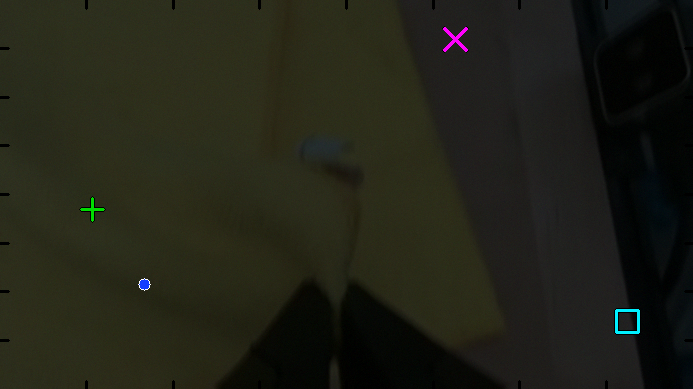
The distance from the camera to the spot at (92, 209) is 18.2 cm.
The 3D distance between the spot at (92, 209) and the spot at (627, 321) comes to 22.9 cm.
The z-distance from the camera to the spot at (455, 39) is 27.8 cm.
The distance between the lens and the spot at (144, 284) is 17.4 cm.
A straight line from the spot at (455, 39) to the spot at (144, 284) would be 19.2 cm long.
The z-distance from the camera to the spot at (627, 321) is 25.1 cm.
